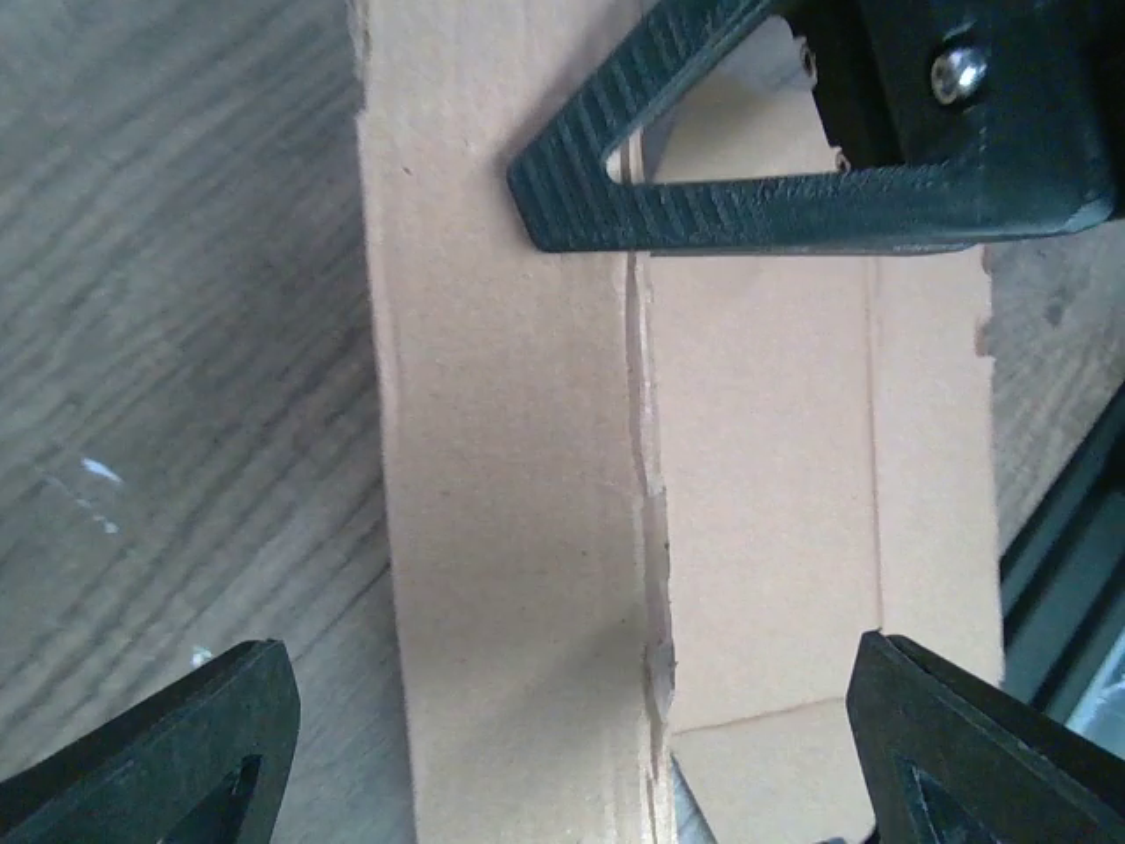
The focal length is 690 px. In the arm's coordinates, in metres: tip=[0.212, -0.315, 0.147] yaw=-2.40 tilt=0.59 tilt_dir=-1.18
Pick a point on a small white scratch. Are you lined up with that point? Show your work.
Small white scratch: at (92, 466)
Going straight down, the gripper lands at: (540, 643)
Error right in the picture ≈ -0.118 m
Error up in the picture ≈ 0.037 m
Picture right, in the arm's axes = (cos(yaw), sin(yaw)) = (cos(-2.40), sin(-2.40)) = (-0.737, -0.675)
Picture up, in the arm's axes = (-sin(yaw), cos(yaw)) = (0.675, -0.737)
Move = error right × picture right + error up × picture up = -0.118 × (-0.737, -0.675) + 0.037 × (0.675, -0.737) = (0.112, 0.052) m
Target = tip + move = (0.212, -0.315) + (0.112, 0.052) = (0.324, -0.263) m
Distance to move = √(0.112² + 0.052²) = 0.123 m
Lined up (within 0.02 m)? 0.123 ≥ 0.02, so no
